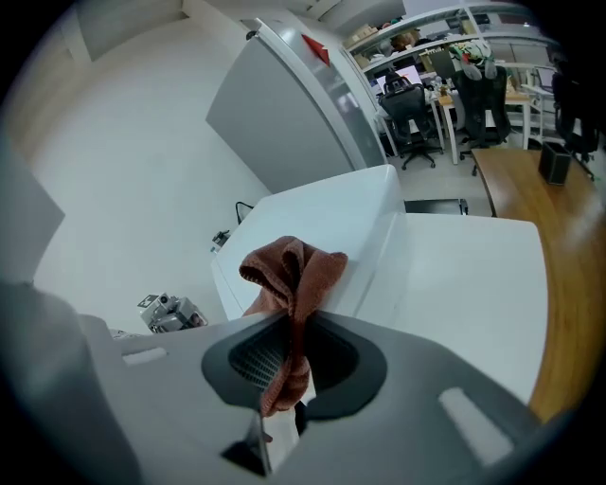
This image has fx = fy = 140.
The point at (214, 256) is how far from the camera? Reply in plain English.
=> Somewhere near 30.6 in.
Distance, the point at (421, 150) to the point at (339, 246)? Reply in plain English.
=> The distance is about 110.1 in.
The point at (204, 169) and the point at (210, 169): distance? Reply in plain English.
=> I get 1.3 in.
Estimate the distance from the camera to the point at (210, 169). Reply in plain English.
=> It's roughly 27.5 in from the lens.
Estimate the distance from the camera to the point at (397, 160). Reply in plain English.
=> 78.8 in from the camera.
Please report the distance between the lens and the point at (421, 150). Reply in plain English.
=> Somewhere near 65.4 in.
